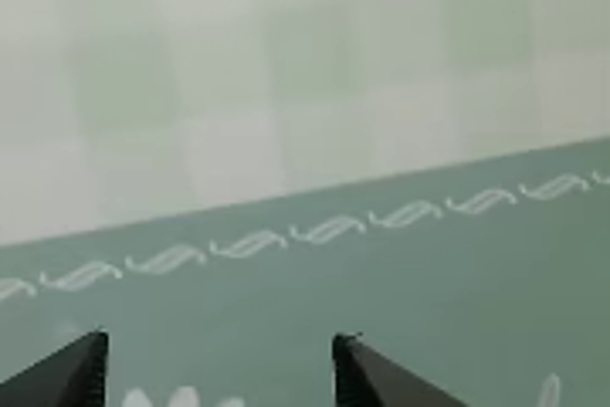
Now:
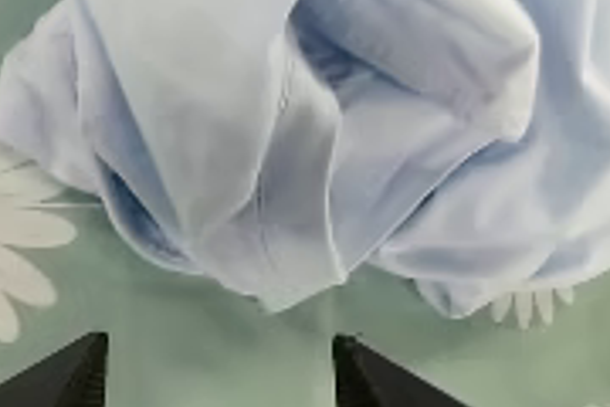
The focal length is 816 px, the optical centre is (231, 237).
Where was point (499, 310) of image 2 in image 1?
out of view
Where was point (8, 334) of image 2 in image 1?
out of view
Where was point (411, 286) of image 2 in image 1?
out of view
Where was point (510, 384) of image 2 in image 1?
out of view
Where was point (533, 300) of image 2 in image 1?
out of view
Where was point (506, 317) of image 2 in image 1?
out of view
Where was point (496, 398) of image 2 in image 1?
out of view
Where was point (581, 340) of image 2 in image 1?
out of view
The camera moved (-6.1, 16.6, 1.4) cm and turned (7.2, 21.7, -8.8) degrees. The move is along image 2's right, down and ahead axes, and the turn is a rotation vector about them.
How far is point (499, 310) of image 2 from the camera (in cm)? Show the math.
Same point in image 1: out of view, so can't triangulate
Estimated depth ≈ 42.9 cm
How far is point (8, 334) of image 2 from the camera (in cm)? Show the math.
Same point in image 1: out of view, so can't triangulate
Estimated depth ≈ 29.4 cm
